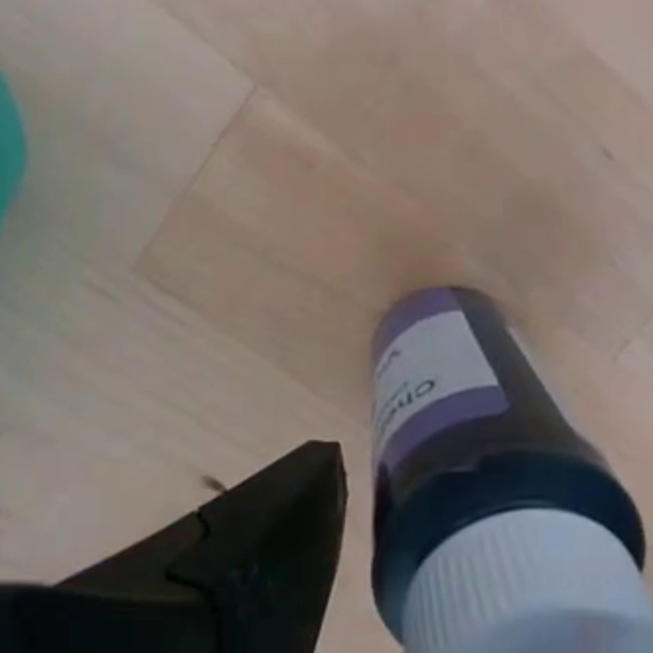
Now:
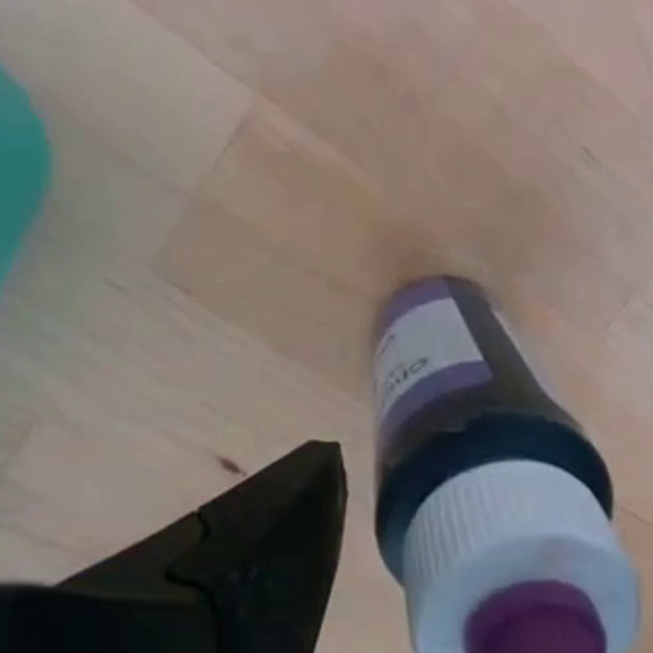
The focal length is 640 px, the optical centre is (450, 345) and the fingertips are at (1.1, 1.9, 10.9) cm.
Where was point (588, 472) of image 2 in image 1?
[619, 519]
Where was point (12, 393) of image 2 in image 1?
out of view
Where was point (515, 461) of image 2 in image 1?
[536, 510]
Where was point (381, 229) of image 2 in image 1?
[384, 233]
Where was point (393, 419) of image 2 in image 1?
[396, 448]
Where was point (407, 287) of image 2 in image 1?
[411, 297]
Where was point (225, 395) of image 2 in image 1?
[213, 410]
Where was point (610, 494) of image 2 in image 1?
[642, 540]
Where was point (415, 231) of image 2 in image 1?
[421, 236]
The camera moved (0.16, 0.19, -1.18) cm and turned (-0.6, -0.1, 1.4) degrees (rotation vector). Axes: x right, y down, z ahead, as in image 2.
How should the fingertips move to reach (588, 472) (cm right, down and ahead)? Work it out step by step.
Match in image 1: (619, 519)
Lens distortion: small
With the camera's turn undone = (619, 519) rotated by (0.6, 0.1, -1.4) degrees = (624, 508)
Shift in x = 624 - 588 = 36 px
Pixels from centre = 624 - 450 = 174 px
Depth = (focal length · move right - pixels from centre · move ahead) / shift = (640 · 0.16 - 174 · (-1.18)) / 36 = (102.4 - (-205.32)) / 36 = 307.72 / 36 = 8.5 cm
Right of the camera = (x - centre x) · depth / focal length = (588 - 450) · 8.5 / 640 = 1.8 cm
Down from the camera = (y - centre y) · depth / focal length = (472 - 345) · 8.5 / 640 = 1.7 cm
From the fingertips = (right, down, depth) - fingertips = (1.8, 1.7, 8.5) - (1.1, 1.9, 10.9) = (0.7, -0.2, -2.4) cm
Between the fingers? yes
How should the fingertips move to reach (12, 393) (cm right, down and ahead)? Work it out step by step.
Match in image 1: out of view, so can't triangulate
Depth by eye ≈ 15.2 cm
Right of the camera = (x - centre x) · depth / focal length = (12 - 450) · 15.2 / 640 = -10.4 cm
Down from the camera = (y - centre y) · depth / focal length = (393 - 345) · 15.2 / 640 = 1.1 cm
From the fingertips = (right, down, depth) - fingertips = (-10.4, 1.1, 15.2) - (1.1, 1.9, 10.9) = (-11.5, -0.8, 4.3) cm
Between the fingers? no
